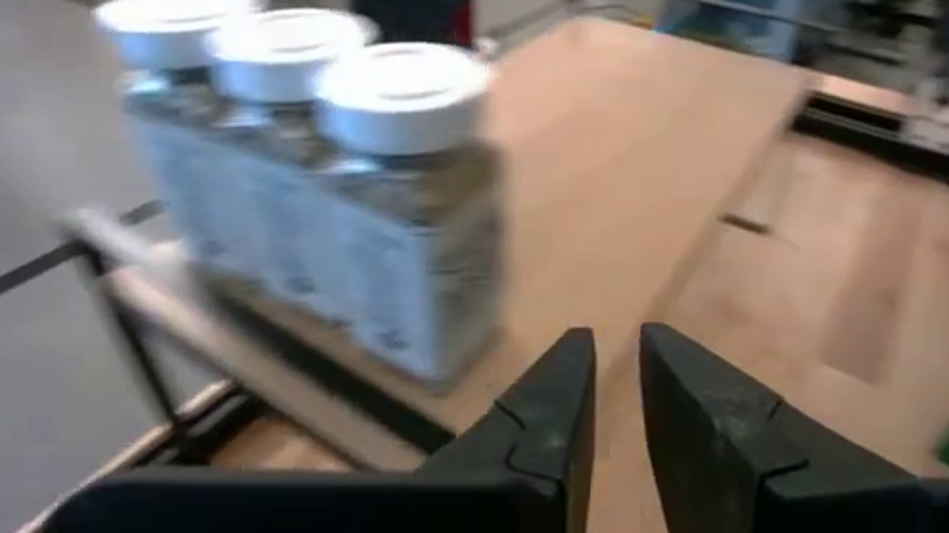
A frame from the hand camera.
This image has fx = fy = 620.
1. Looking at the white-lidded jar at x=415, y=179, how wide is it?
4.8 cm
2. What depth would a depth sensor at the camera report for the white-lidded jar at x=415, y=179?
16.8 cm
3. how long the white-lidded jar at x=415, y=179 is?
10.7 cm
